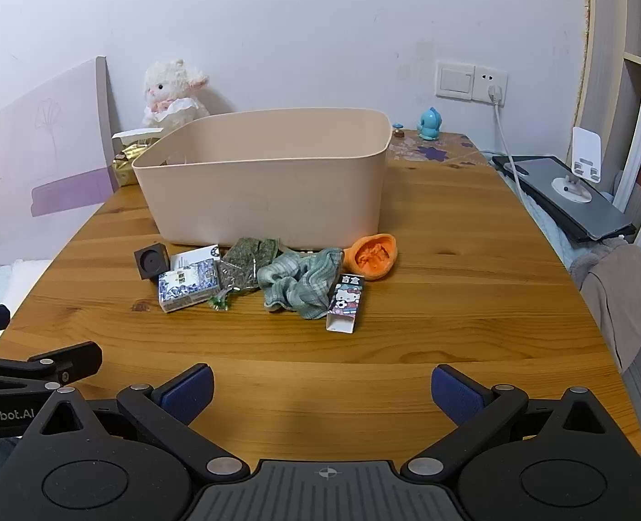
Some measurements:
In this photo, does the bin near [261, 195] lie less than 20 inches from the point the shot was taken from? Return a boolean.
True
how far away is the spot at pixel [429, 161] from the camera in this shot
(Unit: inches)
Approx. 22.7 inches
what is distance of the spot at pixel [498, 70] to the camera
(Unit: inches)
Approx. 23.9 inches
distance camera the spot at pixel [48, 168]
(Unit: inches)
Approx. 27.3 inches
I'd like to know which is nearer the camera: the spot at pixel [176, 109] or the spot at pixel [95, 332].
The spot at pixel [95, 332]
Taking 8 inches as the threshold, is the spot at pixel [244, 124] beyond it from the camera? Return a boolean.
True
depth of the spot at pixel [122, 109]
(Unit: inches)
Approx. 27.8 inches
